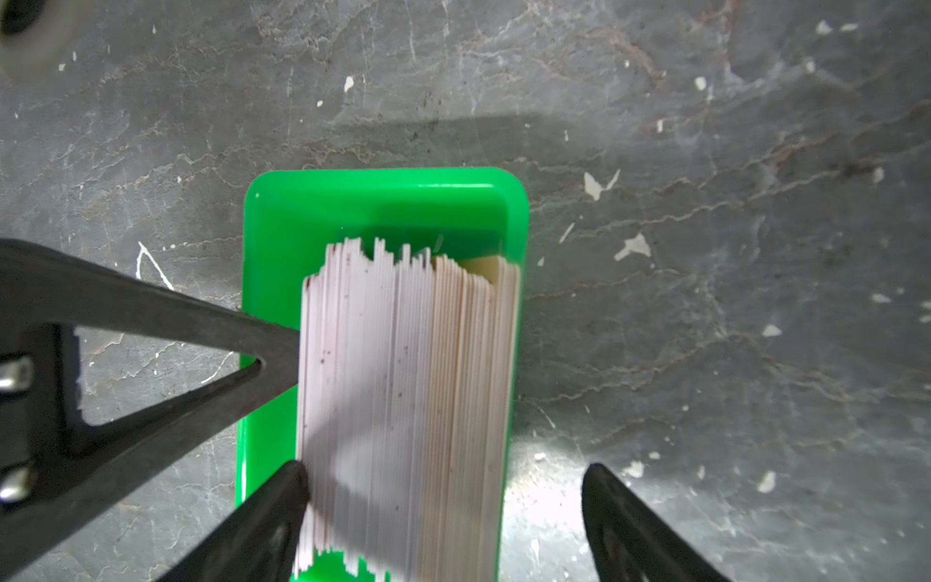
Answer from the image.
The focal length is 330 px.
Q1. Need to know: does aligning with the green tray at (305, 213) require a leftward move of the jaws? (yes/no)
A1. yes

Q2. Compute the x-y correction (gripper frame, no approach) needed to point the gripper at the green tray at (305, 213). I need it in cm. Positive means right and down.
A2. [-5.0, -5.7]

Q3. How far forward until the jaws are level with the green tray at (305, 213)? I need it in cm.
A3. 6.0

